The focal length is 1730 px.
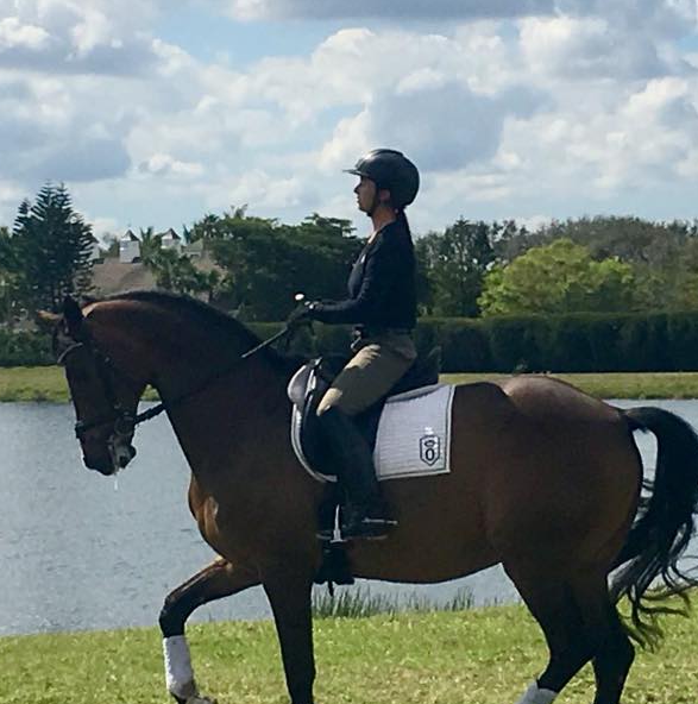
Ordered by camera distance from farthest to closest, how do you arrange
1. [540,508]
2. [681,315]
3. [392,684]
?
[681,315] > [392,684] > [540,508]

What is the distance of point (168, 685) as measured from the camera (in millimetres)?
9331

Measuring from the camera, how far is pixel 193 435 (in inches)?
366

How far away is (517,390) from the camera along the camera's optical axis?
9.00 metres

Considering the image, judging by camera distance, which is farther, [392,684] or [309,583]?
[392,684]

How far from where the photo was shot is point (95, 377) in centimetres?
928

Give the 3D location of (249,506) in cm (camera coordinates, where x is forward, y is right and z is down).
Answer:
(907, -52, 81)

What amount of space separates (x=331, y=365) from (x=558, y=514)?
4.84 ft

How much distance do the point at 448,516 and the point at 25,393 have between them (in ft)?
207

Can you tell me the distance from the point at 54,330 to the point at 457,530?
8.02 feet

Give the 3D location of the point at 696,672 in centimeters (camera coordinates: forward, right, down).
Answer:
(1133, 230, 212)

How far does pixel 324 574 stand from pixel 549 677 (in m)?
1.32

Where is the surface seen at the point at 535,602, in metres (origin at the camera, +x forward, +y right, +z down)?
(8.83, 0.96, 1.29)

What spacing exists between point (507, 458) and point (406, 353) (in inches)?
29.9

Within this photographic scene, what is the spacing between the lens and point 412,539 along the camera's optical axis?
29.6ft

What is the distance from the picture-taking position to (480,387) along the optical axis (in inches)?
354

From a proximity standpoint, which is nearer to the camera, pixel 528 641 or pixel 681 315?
pixel 528 641

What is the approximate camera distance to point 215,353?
9.41 m

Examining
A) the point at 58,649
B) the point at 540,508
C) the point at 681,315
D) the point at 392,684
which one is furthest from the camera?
the point at 681,315

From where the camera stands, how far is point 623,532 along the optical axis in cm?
904

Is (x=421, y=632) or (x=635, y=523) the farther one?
(x=421, y=632)

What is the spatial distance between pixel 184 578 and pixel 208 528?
13572mm

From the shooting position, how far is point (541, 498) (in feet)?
28.6
